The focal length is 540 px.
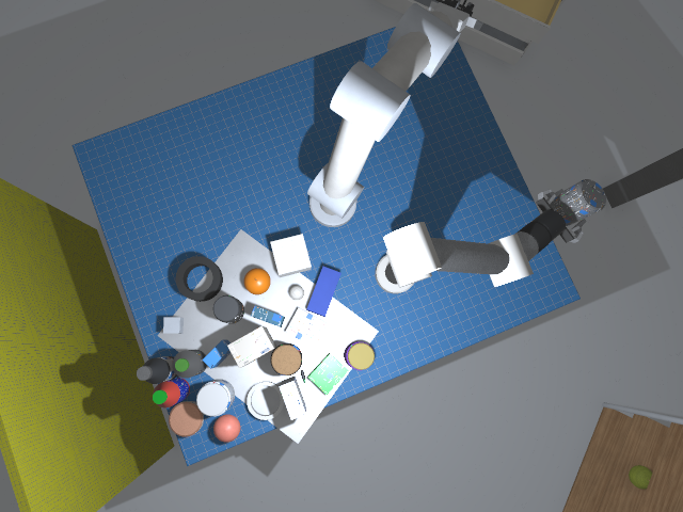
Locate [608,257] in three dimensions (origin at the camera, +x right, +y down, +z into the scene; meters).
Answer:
(1.131, 0.007, 2.346)

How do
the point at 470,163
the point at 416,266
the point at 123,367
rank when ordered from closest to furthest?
the point at 416,266
the point at 470,163
the point at 123,367

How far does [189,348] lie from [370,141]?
0.742 m

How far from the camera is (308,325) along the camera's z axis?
55.12 inches

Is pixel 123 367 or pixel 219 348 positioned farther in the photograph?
pixel 123 367

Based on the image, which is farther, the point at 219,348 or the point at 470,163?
the point at 470,163

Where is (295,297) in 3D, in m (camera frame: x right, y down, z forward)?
(-0.122, 0.107, 1.403)

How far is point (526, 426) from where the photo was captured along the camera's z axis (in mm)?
2212

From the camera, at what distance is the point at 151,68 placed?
7.645 feet

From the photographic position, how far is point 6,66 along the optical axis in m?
2.286

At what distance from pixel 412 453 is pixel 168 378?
4.025 ft

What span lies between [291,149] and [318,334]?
20.28 inches

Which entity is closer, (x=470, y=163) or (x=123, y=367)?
(x=470, y=163)

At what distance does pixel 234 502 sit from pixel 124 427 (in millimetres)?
647

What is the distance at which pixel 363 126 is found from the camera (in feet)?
3.093

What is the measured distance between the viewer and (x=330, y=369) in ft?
4.498

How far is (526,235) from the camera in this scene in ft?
3.795

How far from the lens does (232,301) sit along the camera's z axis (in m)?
1.311

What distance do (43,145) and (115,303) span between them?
2.561ft

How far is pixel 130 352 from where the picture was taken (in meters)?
2.017

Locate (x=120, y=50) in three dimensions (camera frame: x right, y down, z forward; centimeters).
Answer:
(-97.2, -90.2, 233.3)

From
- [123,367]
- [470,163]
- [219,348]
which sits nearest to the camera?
[219,348]

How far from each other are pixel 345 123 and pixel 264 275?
52.4 centimetres
